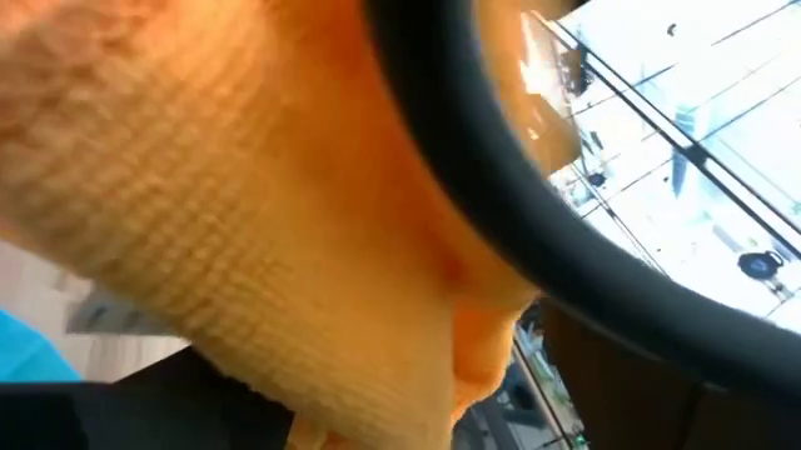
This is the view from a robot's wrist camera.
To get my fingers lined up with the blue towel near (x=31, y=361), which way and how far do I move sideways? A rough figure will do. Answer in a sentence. The left/right displacement of the blue towel near (x=31, y=361) relative to the tool tip is 334mm to the left.
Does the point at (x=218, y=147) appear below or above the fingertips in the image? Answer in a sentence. The point at (x=218, y=147) appears above the fingertips in the image.
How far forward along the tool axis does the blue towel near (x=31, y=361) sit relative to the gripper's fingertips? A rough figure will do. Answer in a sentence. The fingertips would draw even with the blue towel near (x=31, y=361) after a forward move of 193mm.
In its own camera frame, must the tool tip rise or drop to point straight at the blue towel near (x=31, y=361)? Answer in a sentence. Aiming the end effector at the blue towel near (x=31, y=361) requires, in the camera image, a move down.
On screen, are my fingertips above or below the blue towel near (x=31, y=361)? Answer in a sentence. The fingertips appear above the blue towel near (x=31, y=361) in the image.
